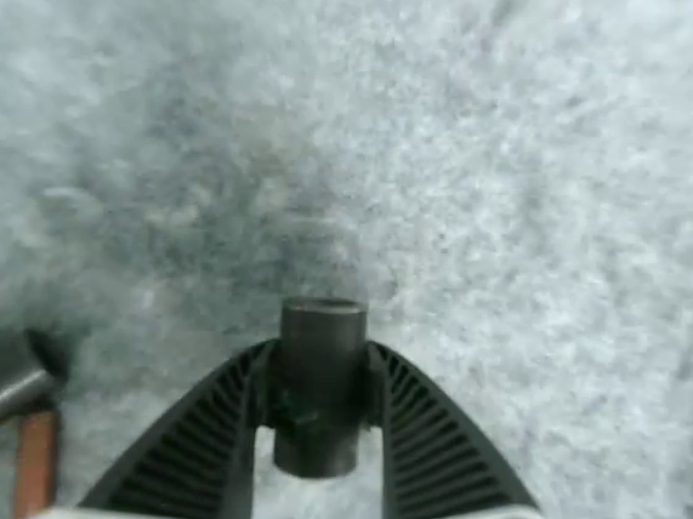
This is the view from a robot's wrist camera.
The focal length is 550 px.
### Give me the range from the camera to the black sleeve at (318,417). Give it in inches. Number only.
4.2

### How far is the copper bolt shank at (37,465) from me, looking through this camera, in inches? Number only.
5.6

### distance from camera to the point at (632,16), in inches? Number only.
7.2

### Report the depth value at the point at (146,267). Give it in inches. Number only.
6.2

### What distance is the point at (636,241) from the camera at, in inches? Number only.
6.7

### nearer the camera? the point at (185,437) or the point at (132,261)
point at (185,437)

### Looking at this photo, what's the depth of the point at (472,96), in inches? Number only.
6.9

